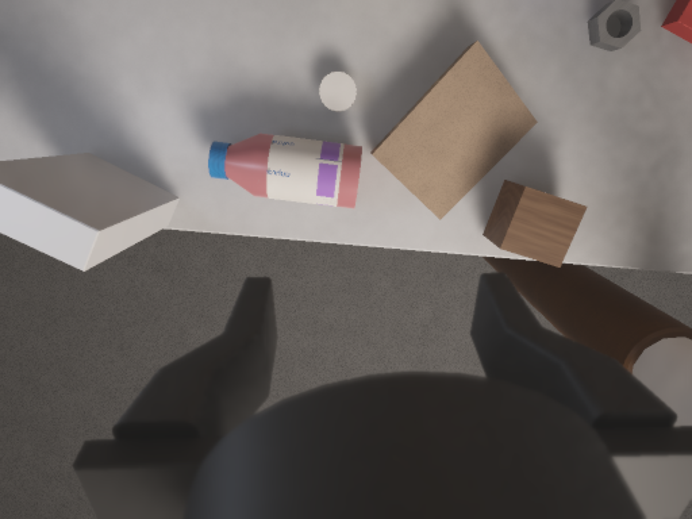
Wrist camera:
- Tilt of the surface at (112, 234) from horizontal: 90°
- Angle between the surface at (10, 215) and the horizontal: 0°
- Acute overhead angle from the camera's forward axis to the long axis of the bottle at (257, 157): 84°
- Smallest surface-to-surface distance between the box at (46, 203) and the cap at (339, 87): 15 cm
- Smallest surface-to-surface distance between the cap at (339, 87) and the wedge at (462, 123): 4 cm
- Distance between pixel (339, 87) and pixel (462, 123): 11 cm
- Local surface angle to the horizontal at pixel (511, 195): 90°
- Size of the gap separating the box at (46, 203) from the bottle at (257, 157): 4 cm
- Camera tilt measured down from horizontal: 75°
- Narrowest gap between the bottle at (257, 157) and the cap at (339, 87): 3 cm
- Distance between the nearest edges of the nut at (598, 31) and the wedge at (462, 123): 7 cm
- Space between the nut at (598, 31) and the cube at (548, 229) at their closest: 12 cm
